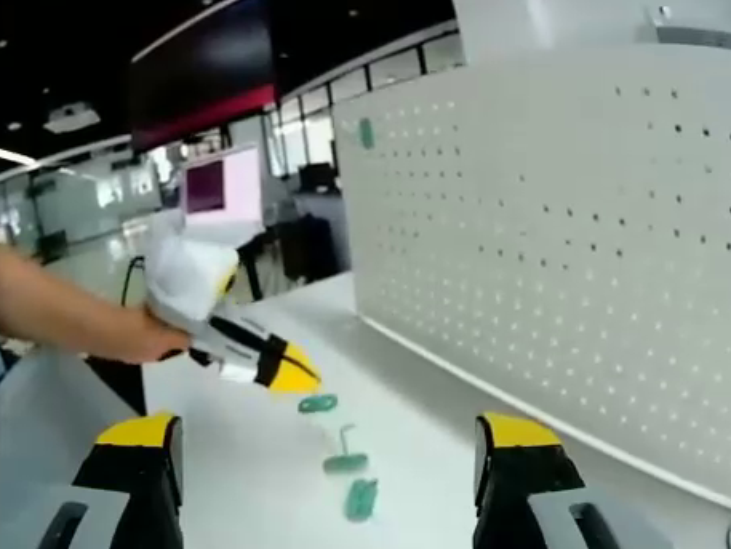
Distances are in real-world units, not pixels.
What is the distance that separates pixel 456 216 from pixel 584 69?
0.699ft

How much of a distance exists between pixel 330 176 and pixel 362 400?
2.699 m

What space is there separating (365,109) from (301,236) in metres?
2.432

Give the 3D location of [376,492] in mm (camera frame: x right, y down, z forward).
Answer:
(16, 204, 270)

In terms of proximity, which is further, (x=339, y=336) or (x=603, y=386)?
(x=339, y=336)

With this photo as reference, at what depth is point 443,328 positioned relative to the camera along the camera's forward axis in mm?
432

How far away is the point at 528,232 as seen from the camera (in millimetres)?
295

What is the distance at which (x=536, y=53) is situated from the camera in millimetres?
219

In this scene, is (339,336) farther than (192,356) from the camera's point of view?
Yes

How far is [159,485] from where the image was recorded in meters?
0.060

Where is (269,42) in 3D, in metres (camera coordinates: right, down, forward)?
(-0.201, -0.519, 0.604)

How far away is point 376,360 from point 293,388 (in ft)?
0.638

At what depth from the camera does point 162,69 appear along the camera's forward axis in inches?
27.67

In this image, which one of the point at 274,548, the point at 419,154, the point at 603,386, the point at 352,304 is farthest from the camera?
the point at 352,304

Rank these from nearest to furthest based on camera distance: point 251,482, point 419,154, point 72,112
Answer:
1. point 251,482
2. point 419,154
3. point 72,112

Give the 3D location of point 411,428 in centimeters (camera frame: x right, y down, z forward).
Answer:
(5.5, 17.1, 34.8)

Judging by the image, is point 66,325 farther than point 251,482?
No

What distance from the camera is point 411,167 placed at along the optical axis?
1.300 ft

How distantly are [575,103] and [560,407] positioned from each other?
0.971 feet

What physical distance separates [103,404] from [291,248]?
2.616 m

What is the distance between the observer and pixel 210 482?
27.5 centimetres

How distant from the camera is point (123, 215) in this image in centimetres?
398.4

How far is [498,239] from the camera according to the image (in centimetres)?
32.8
